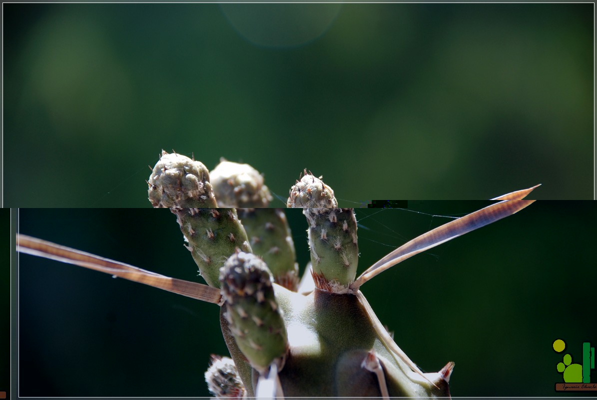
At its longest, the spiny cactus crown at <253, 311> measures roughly 1.7 cm.
